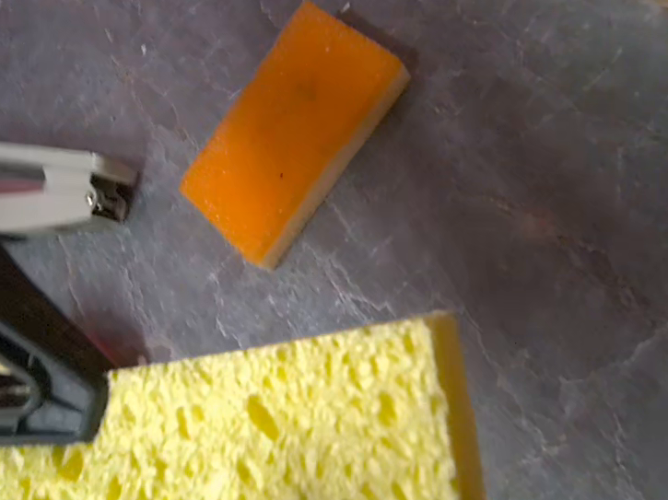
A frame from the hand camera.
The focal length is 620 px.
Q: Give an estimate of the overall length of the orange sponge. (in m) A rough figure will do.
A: 0.11 metres
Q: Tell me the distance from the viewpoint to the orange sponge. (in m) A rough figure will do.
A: 0.30 metres
